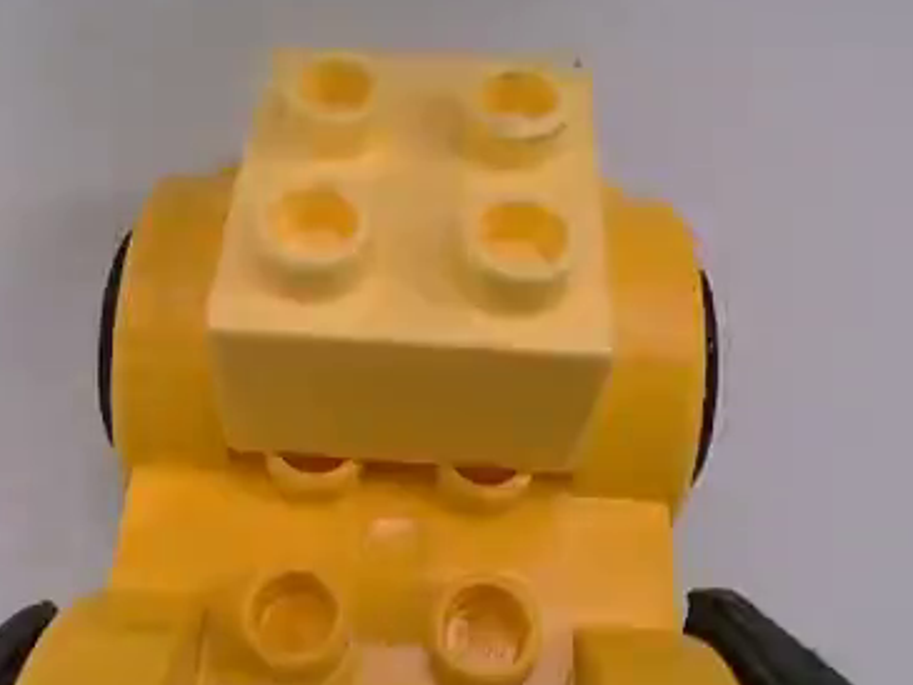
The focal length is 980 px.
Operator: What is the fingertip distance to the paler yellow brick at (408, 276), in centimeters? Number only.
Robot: 4.0
